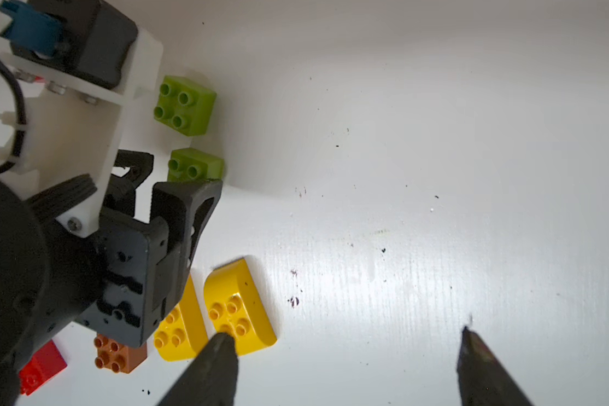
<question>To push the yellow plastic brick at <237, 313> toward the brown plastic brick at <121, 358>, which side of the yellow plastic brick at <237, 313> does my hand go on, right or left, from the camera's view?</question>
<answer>Right</answer>
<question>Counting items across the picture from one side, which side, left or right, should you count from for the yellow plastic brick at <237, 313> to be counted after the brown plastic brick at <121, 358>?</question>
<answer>Left</answer>
